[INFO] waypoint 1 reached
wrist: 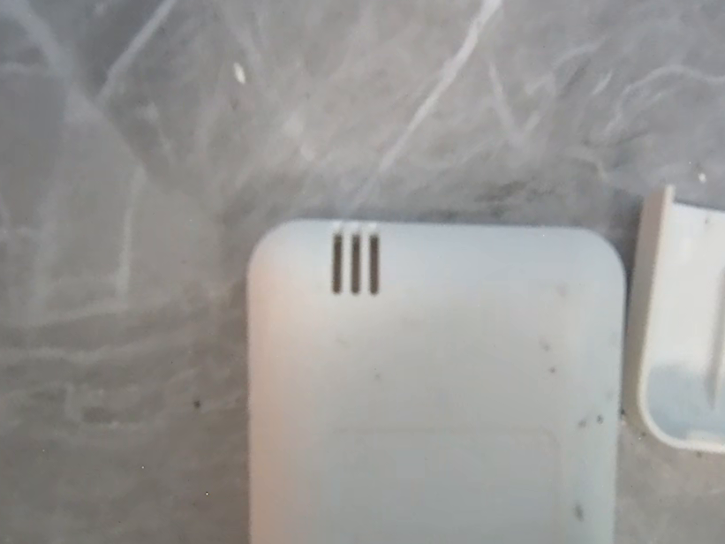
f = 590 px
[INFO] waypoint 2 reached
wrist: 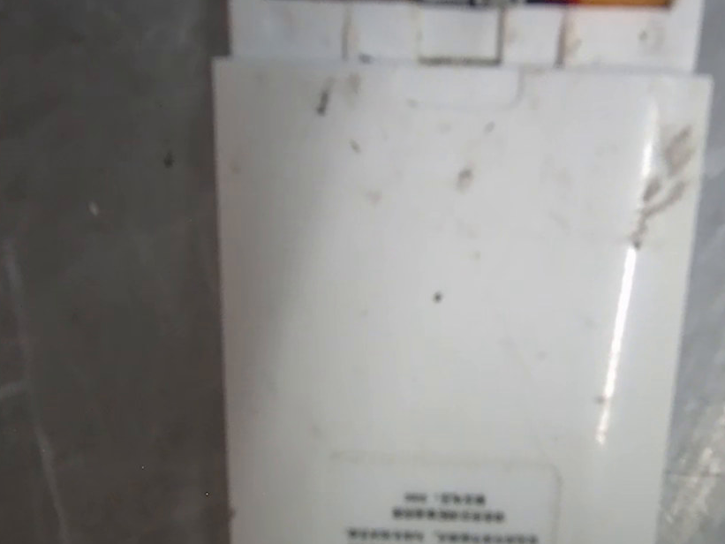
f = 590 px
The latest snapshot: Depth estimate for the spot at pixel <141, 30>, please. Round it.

Looks like 9 cm.

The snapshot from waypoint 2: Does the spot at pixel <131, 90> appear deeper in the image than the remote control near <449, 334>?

Yes

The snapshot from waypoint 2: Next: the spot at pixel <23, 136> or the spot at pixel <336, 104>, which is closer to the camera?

I'd say the spot at pixel <336, 104>.

